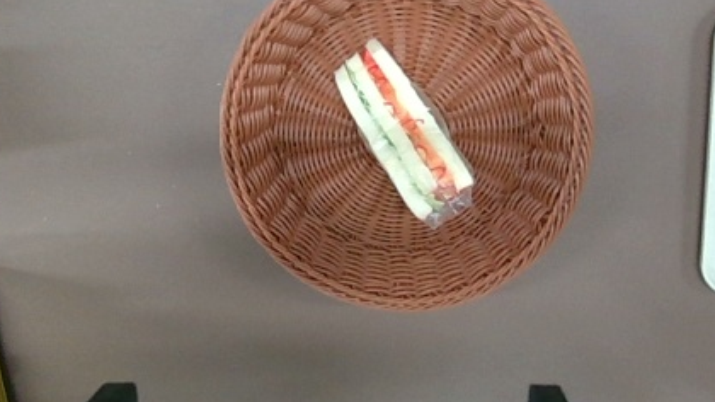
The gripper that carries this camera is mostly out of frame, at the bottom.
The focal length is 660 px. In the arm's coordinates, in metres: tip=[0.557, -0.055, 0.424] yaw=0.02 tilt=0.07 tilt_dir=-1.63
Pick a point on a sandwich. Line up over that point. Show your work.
Sandwich: at (406, 133)
Where the gripper would land: (370, 147)
Gap right in the picture: about 0.026 m
Gap up in the picture: about 0.011 m
Picture right, in the arm's axes = (cos(yaw), sin(yaw)) = (cos(0.02), sin(0.02)) = (1.000, 0.020)
Picture up, in the arm's axes = (-sin(yaw), cos(yaw)) = (-0.020, 1.000)
Move = gap right * picture right + gap up * picture up = 0.026 * (1.000, 0.020) + 0.011 * (-0.020, 1.000) = (0.026, 0.012) m
Target = tip + move = (0.557, -0.055) + (0.026, 0.012) = (0.583, -0.043) m
Length of the move = sqrt(0.026^2 + 0.012^2) = 0.029 m
Lined up to begin with (within 0.02 m)? 0.029 >= 0.02, so no
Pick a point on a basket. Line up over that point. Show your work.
Basket: at (283, 193)
Where the gripper would land: (370, 147)
Gap right in the picture: about -0.077 m
Gap up in the picture: about -0.052 m
Picture right, in the arm's axes = (cos(yaw), sin(yaw)) = (cos(0.02), sin(0.02)) = (1.000, 0.020)
Picture up, in the arm's axes = (-sin(yaw), cos(yaw)) = (-0.020, 1.000)
Move = gap right * picture right + gap up * picture up = -0.077 * (1.000, 0.020) + (-0.052) * (-0.020, 1.000) = (-0.076, -0.054) m
Target = tip + move = (0.557, -0.055) + (-0.076, -0.054) = (0.481, -0.109) m
Length of the move = sqrt((-0.076)^2 + (-0.054)^2) = 0.093 m
Lined up to begin with (within 0.02 m)? 0.093 >= 0.02, so no
